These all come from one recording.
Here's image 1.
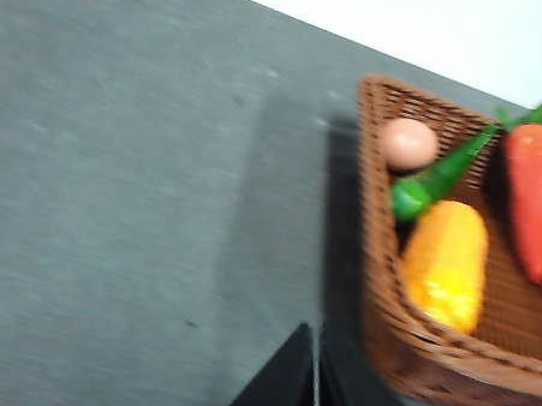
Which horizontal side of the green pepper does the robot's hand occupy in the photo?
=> Left.
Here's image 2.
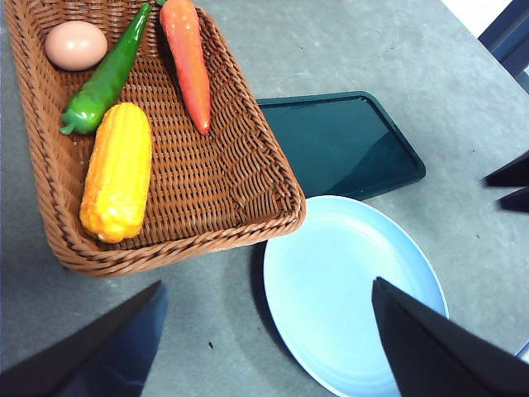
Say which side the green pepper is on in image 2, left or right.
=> Left.
